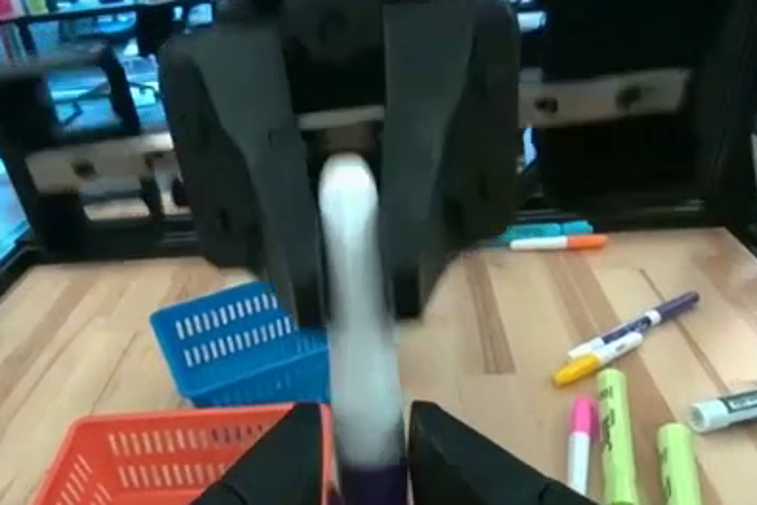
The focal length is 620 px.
From the camera's view, to reach the orange tray at (140, 461), which way must the pink marker at (582, 406) travel horizontally?
a. left
b. right
Answer: a. left
To avoid the orange tray at (140, 461), does the gripper need to move down or up in the image?
a. up
b. down
Answer: a. up
